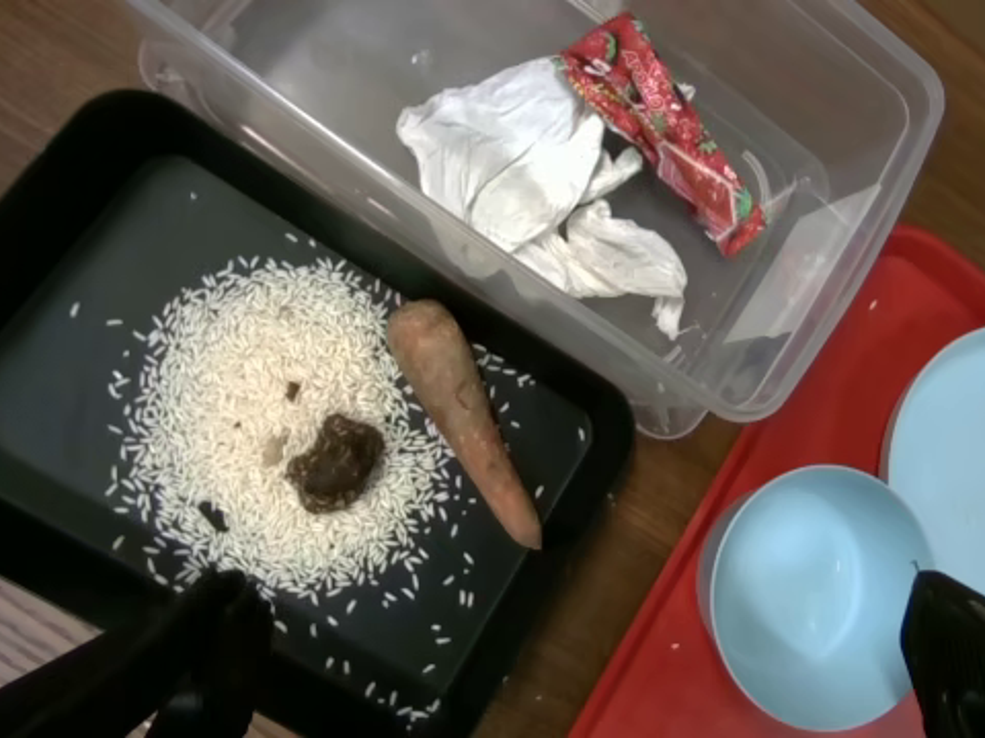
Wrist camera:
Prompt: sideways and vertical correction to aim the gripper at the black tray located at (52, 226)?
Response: 22.7 cm left / 0.4 cm up

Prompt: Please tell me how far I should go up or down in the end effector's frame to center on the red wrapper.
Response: 3.6 cm up

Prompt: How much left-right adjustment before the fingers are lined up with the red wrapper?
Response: 4.1 cm right

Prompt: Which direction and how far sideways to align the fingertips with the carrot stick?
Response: 5.5 cm left

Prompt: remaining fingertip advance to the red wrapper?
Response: 28.9 cm

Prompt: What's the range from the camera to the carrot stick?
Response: 29.7 cm

